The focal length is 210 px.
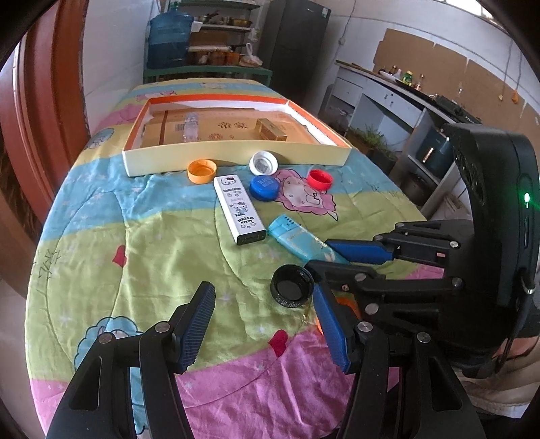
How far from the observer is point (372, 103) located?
1.226m

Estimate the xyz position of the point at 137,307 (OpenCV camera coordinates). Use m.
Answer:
(-0.086, 0.050, 0.113)

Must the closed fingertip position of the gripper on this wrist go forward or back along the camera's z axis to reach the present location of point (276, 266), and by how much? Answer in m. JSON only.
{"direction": "forward", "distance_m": 0.027}

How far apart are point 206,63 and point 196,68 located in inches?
4.29

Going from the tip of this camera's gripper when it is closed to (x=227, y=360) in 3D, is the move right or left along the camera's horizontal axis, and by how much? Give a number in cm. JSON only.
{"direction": "left", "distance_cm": 2.3}

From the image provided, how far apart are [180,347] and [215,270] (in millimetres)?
83

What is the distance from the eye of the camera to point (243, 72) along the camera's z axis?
1.024 meters

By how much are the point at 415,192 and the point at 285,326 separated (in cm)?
138.8

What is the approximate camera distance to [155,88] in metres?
0.478

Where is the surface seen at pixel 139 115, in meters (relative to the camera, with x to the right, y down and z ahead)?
(-0.186, -0.171, 0.229)

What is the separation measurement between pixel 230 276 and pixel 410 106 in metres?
1.381

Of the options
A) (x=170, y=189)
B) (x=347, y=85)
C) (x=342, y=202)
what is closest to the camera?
(x=170, y=189)

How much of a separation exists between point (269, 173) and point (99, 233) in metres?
0.185

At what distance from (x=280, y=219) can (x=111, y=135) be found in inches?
12.26

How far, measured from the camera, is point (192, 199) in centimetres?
18.5

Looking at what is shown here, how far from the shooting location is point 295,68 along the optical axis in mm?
1828

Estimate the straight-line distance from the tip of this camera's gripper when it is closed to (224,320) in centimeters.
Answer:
3.6

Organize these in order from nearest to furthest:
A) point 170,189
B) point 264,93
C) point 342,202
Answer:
point 170,189
point 342,202
point 264,93

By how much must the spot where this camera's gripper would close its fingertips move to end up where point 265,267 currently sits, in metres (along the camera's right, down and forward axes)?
(-0.001, -0.008, 0.025)

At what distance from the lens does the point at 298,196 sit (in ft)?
0.720

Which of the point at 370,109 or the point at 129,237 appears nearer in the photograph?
the point at 129,237

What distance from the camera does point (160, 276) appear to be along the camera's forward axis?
132mm

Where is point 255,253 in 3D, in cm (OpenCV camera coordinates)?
(-0.9, 1.7, 16.2)

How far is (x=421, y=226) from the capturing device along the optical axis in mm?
140

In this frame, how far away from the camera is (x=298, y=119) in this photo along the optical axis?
0.379 meters

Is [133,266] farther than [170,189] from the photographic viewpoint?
No

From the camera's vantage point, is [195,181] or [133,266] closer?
[133,266]
